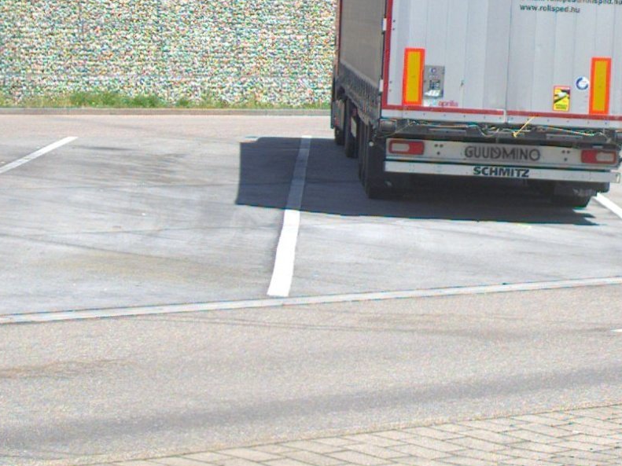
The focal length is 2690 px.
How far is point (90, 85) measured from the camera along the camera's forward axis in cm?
5115

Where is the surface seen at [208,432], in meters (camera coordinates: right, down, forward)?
(-0.43, 0.83, 11.31)

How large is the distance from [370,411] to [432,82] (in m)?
14.6

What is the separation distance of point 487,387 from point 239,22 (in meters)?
41.3

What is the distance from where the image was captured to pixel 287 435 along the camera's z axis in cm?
1129

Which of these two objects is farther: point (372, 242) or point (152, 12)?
point (152, 12)

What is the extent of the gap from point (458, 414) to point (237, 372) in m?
2.12

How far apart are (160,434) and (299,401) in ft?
4.77

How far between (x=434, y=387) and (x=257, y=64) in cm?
4143

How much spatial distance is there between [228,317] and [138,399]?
16.3ft

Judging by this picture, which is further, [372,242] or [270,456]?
[372,242]

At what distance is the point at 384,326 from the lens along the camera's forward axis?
55.0 feet

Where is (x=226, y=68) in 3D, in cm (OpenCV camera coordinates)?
(-170, -326, 5379)

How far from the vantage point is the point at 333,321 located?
17.1 m

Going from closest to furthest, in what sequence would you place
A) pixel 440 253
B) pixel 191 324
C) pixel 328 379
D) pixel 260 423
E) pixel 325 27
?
pixel 260 423, pixel 328 379, pixel 191 324, pixel 440 253, pixel 325 27

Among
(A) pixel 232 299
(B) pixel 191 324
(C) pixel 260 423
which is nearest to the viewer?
(C) pixel 260 423

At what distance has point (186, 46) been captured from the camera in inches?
2092

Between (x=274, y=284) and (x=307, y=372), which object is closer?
(x=307, y=372)

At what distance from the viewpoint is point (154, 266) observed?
68.3ft

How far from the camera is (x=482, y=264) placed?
22.1 metres

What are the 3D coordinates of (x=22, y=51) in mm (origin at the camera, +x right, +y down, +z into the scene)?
(-5391, -3373, 50272)

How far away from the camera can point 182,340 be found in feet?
51.3

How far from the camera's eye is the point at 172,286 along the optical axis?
19342mm
